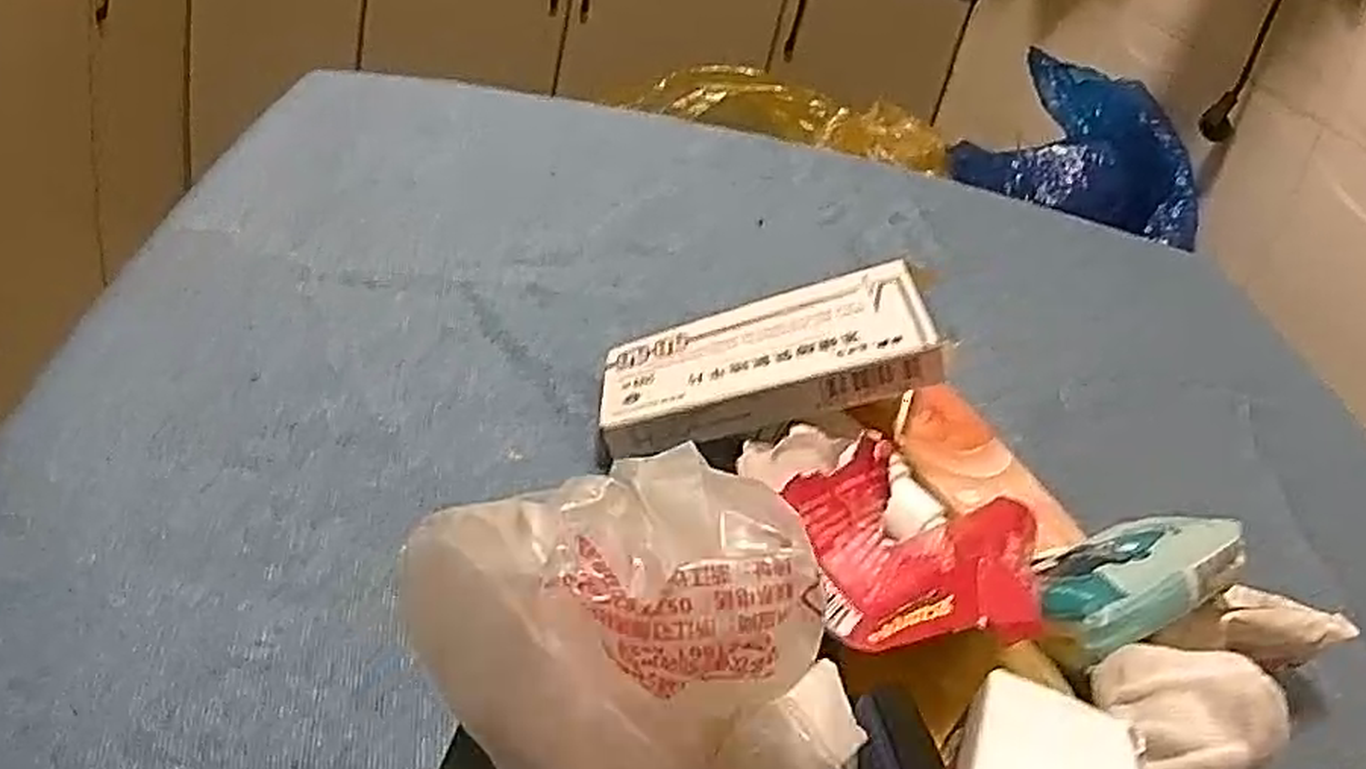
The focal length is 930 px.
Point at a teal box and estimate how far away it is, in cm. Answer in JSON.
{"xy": [1143, 578], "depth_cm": 23.3}
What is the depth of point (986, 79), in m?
1.43
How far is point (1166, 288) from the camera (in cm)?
59.2
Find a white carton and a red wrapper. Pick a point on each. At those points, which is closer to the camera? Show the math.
White carton: at (769, 358), depth: about 29.5 cm
Red wrapper: at (901, 564), depth: about 22.4 cm
Compare the depths: 22.4 < 29.5
Closer: red wrapper
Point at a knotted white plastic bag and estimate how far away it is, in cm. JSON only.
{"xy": [655, 657], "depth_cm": 9.9}
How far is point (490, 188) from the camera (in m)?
0.45
